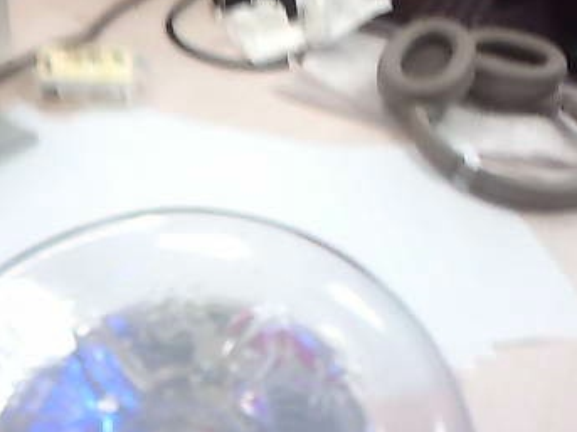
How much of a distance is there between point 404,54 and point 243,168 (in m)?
0.192

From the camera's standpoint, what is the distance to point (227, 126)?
2.028 ft

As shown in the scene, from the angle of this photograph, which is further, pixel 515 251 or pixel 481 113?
pixel 481 113

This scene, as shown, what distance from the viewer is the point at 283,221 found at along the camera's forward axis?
52.8 cm

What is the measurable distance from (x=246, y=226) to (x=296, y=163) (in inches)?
6.16

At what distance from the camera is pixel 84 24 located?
2.391 feet

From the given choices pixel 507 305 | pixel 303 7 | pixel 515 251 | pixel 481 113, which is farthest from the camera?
pixel 303 7

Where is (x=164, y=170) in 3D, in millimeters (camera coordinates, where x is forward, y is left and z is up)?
(558, 92, 34)

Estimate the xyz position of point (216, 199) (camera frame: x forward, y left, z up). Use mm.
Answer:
(540, 52, 12)

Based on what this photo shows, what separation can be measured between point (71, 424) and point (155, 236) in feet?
0.544

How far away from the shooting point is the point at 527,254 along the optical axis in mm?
539

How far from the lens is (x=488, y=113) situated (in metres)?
0.686

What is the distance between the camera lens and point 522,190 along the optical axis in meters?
0.572

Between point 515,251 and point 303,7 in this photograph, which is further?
point 303,7

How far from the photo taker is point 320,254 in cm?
43.0

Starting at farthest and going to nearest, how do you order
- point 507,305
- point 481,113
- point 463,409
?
point 481,113 > point 507,305 > point 463,409

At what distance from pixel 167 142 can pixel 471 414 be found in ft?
0.993

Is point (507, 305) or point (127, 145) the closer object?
point (507, 305)

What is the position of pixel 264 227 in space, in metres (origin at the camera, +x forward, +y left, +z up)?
(0.448, 0.014, -0.007)

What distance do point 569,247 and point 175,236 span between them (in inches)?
11.54

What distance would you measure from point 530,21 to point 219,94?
0.367 metres

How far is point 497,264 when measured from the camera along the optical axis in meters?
0.526

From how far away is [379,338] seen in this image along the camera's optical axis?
390 mm
